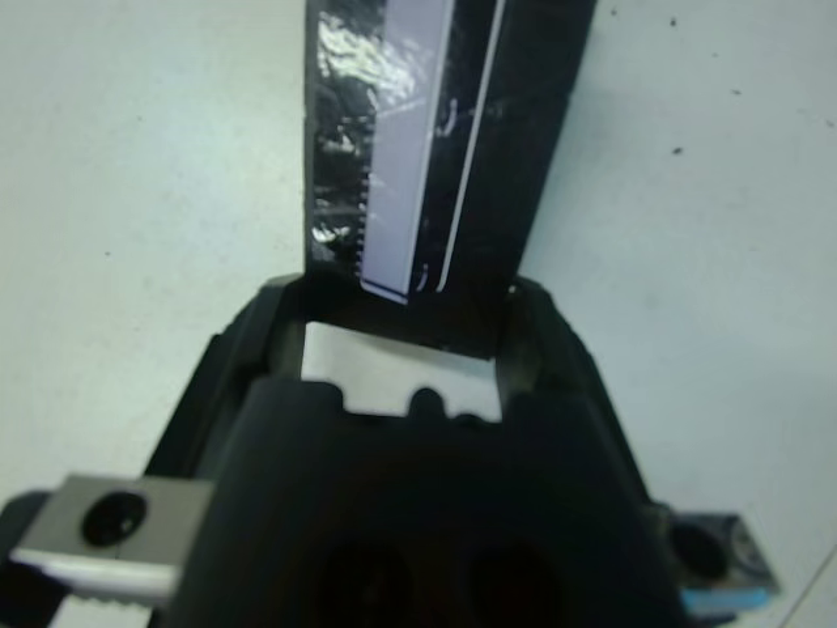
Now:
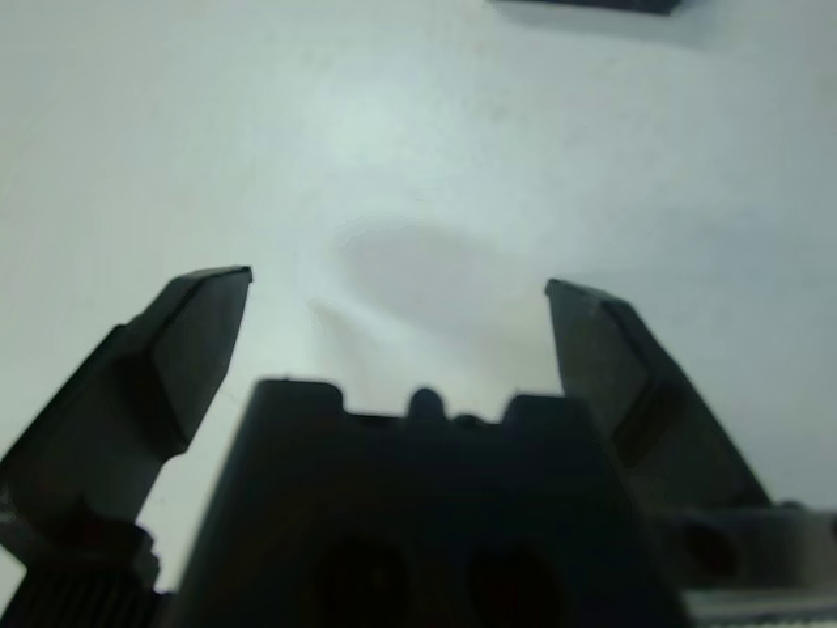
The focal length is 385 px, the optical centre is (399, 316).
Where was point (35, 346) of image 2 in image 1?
out of view
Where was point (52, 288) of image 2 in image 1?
out of view
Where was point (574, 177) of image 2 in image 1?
hidden
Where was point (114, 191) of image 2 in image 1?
out of view
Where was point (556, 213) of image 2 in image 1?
hidden
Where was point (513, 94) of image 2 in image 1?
hidden
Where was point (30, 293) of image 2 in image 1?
out of view
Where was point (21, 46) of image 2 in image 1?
out of view
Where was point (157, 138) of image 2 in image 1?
out of view
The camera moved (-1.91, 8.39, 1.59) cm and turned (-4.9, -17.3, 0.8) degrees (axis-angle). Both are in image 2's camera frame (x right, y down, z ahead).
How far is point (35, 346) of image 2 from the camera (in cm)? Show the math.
In image 1: out of view, so can't triangulate
Estimated depth ≈ 21.0 cm
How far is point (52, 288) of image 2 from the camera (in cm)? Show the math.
In image 1: out of view, so can't triangulate
Estimated depth ≈ 20.0 cm
